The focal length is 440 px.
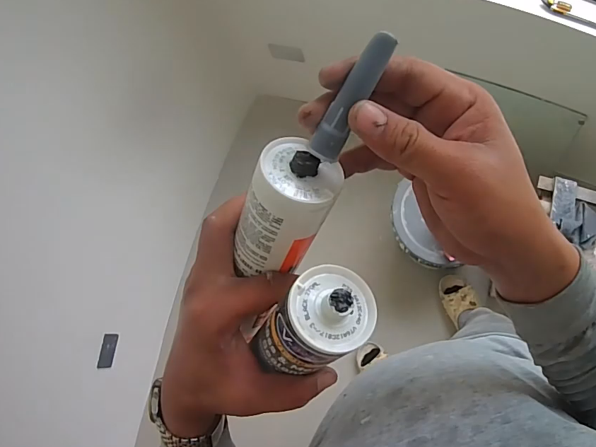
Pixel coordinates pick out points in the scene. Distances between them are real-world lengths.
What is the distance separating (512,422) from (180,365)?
0.226 meters

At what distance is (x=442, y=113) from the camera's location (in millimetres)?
213

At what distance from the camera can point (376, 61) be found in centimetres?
19.6

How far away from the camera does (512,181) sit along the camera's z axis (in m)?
0.198

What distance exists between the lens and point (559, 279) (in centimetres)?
22.7

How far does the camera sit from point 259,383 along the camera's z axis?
0.257m

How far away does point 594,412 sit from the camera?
277 mm

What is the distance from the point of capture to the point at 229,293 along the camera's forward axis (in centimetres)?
26.2

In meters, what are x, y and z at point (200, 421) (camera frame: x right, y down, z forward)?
(-0.076, 0.147, 0.296)

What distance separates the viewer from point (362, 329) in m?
0.220

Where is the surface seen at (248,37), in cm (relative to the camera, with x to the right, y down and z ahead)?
(-16.5, -57.8, 126.7)

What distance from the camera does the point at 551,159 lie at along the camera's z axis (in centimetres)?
124.8

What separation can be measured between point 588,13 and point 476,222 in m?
0.927

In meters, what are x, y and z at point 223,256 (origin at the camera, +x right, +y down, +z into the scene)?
(-0.049, 0.022, 0.282)

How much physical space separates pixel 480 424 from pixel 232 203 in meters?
0.221
